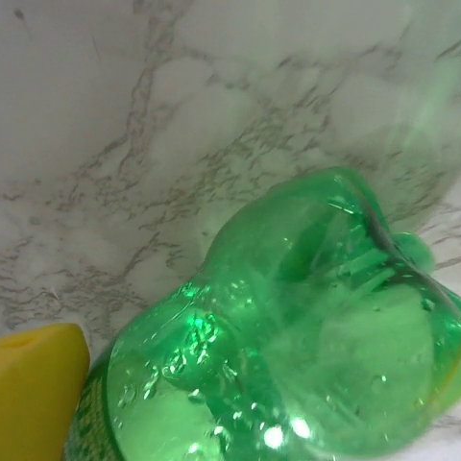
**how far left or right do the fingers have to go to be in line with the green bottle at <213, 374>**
left by 1.3 centimeters

